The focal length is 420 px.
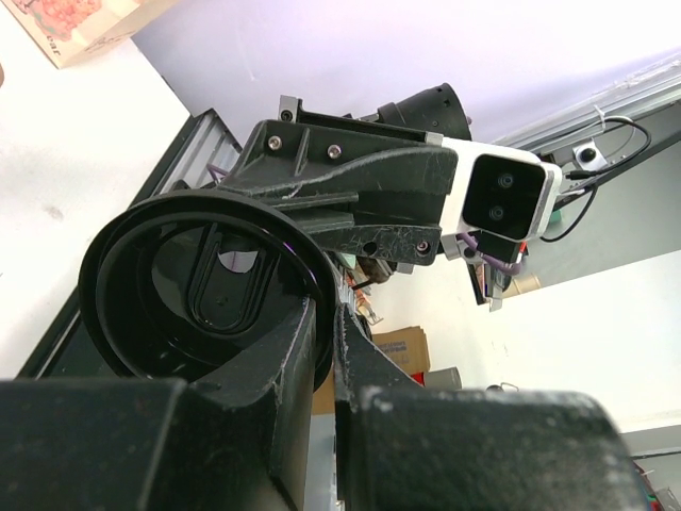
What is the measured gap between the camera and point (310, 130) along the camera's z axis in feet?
0.665

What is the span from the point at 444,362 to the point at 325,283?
2947 mm

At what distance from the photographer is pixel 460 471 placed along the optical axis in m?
0.029

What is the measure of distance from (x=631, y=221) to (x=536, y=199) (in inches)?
145.31

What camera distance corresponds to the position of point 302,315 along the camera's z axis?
12.4 cm

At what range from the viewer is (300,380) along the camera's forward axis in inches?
4.35

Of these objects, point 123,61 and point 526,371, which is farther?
point 526,371

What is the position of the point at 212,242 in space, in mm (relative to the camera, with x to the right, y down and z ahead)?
(-47, -7, 155)

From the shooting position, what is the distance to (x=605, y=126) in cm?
69.6

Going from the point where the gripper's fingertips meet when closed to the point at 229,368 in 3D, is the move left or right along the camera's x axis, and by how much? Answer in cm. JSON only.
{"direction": "left", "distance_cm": 1.7}

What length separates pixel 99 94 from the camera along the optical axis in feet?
1.697

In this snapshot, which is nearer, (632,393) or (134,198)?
(134,198)

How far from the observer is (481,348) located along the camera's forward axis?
2.879 m

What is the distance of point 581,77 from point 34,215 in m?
0.790

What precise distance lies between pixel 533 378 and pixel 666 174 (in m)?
2.157

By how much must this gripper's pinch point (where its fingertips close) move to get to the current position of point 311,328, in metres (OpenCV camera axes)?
(-0.003, 0.004, -0.018)

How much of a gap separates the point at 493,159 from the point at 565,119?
0.610 metres

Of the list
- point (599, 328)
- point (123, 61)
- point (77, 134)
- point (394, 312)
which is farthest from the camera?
point (394, 312)

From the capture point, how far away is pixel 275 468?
73 mm

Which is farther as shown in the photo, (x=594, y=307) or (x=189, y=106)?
(x=594, y=307)

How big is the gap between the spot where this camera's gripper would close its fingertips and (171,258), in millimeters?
62

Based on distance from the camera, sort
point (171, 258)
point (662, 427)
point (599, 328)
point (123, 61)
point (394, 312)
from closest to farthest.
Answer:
point (171, 258) → point (123, 61) → point (662, 427) → point (599, 328) → point (394, 312)

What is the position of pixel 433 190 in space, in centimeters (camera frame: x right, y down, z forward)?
(4.9, -3.6, 21.4)

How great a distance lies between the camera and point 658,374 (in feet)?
7.834

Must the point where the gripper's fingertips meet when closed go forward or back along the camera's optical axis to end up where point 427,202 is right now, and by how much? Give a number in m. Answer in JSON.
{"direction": "forward", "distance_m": 0.069}

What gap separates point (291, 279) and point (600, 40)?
732mm

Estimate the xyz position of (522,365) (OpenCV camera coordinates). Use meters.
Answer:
(1.197, 0.682, 2.695)
